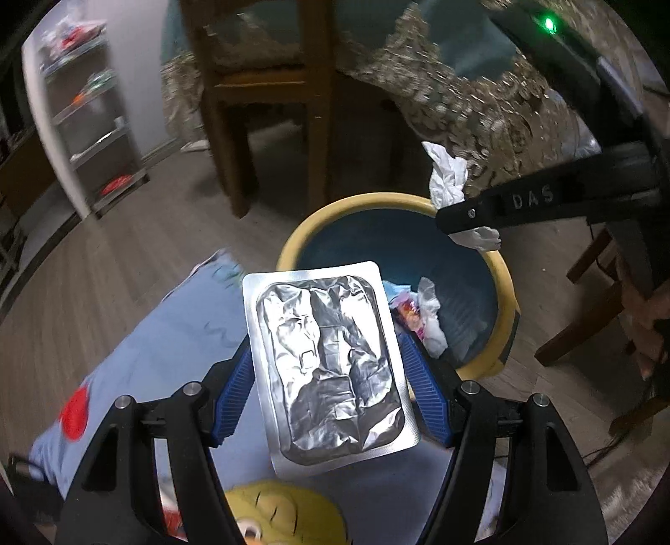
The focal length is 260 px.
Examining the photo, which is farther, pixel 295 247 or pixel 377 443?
pixel 295 247

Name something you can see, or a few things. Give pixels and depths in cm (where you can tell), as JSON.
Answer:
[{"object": "round bin", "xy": [292, 239], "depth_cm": 28.6}, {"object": "crinkled silver foil pack", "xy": [329, 364], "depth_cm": 10.8}, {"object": "metal shelf rack", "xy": [92, 122]}, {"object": "light blue patterned cloth", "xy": [167, 318], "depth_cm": 25.2}, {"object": "wooden chair", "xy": [255, 100], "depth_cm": 39.1}]

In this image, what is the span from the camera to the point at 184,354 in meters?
0.23

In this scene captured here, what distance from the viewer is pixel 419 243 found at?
37.0cm

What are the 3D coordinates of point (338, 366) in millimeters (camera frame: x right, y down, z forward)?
(3, 40, 108)

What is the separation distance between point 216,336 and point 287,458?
18.0 cm

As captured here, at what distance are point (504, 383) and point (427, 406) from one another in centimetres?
49.5

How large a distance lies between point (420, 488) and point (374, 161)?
983 mm

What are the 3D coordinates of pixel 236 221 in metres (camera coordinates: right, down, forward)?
(-0.284, -0.156, 0.723)

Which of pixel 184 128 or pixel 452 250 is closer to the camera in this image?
pixel 452 250

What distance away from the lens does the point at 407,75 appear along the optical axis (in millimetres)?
245

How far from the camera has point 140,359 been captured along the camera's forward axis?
0.22 m

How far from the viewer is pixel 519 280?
56.3 centimetres

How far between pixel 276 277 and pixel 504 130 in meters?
0.28

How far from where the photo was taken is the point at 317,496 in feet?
0.50

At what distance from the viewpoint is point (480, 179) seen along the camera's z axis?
0.27 m

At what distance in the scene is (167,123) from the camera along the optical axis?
0.53 metres

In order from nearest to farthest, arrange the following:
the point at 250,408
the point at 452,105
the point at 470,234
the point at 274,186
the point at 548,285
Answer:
the point at 470,234 < the point at 250,408 < the point at 452,105 < the point at 548,285 < the point at 274,186
